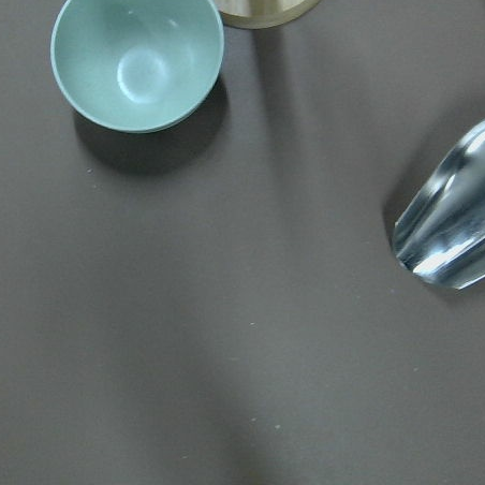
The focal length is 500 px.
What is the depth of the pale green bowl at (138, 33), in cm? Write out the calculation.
Real size ≈ 13.4 cm
Edges: (50, 50), (222, 50)
Apparent size = 222 − 50 = 172 px
Distance from the camera = focal length × real size / apparent size = 500 × 13.4 / 172 = 39.0 cm
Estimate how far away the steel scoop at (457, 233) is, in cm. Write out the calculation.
Real size ≈ 11.1 cm
Edges: (457, 143), (457, 288)
Apparent size = 288 − 143 = 145 px
Distance from the camera = focal length × real size / apparent size = 500 × 11.1 / 145 = 38.3 cm
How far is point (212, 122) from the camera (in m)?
0.42
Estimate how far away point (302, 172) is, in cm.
41.3
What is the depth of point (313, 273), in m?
0.41
